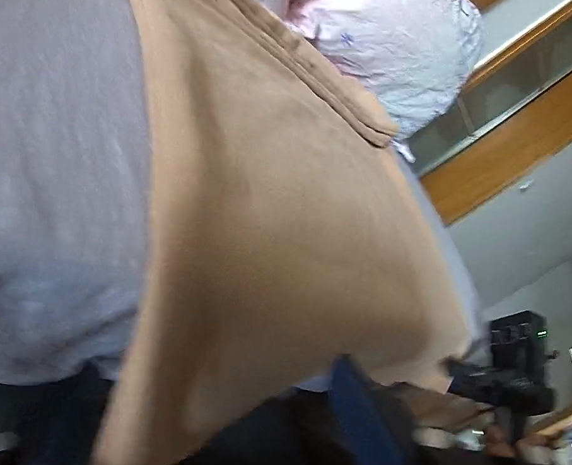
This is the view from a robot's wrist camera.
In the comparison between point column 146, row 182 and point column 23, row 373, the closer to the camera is point column 23, row 373.
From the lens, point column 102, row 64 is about 12.6 cm away.
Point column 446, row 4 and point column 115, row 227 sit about 70.5 cm from each other.
